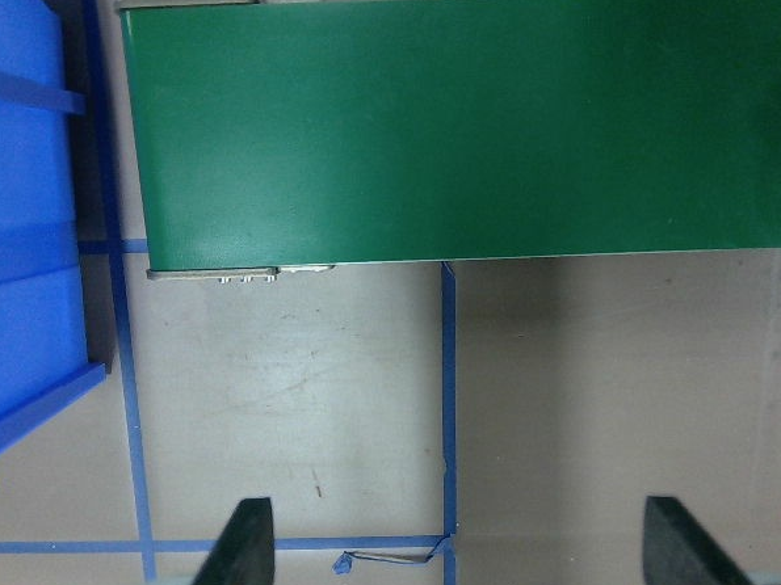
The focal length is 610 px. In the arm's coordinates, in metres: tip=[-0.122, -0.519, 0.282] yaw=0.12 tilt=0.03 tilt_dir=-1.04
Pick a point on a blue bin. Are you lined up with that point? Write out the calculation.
Blue bin: at (43, 373)
Going straight down, the gripper lands at: (432, 314)
Offset right in the image ≈ -0.251 m
Offset up in the image ≈ -0.021 m
Image right, in the arm's axes = (cos(yaw), sin(yaw)) = (cos(0.12), sin(0.12)) = (0.993, 0.120)
Image up, in the arm's axes = (-sin(yaw), cos(yaw)) = (-0.120, 0.993)
Move = offset right × image right + offset up × image up = -0.251 × (0.993, 0.120) + (-0.021) × (-0.120, 0.993) = (-0.247, -0.051) m
Target = tip + move = (-0.122, -0.519) + (-0.247, -0.051) = (-0.369, -0.570) m
Length of the move = √((-0.247)² + (-0.051)²) = 0.252 m
Lined up (within 0.02 m)? 0.252 ≥ 0.02, so no
